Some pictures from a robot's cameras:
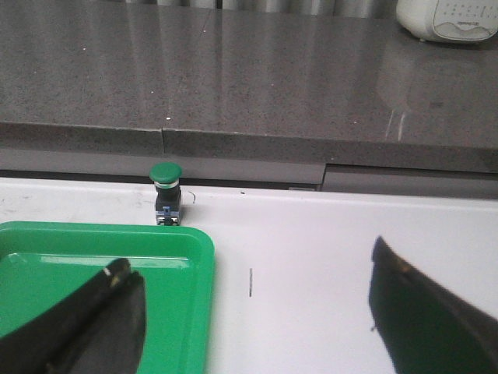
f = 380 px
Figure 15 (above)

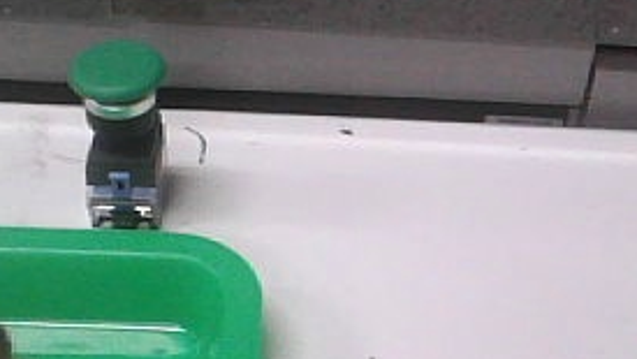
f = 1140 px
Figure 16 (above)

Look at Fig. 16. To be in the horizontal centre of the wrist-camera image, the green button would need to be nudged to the right.
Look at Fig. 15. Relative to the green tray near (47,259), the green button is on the right in the image.
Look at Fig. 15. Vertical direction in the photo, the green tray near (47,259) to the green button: up.
